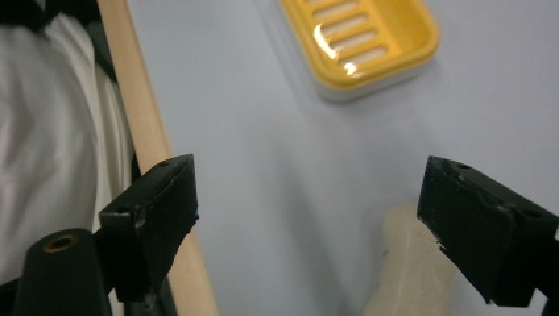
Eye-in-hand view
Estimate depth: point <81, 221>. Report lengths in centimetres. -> approximately 23.4 cm
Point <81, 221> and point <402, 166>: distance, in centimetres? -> approximately 26.0 cm
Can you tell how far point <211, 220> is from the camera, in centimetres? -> approximately 20.8 cm
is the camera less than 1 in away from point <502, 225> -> no
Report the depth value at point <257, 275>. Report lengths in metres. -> approximately 0.196 m
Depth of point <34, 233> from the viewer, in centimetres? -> approximately 21.0 cm
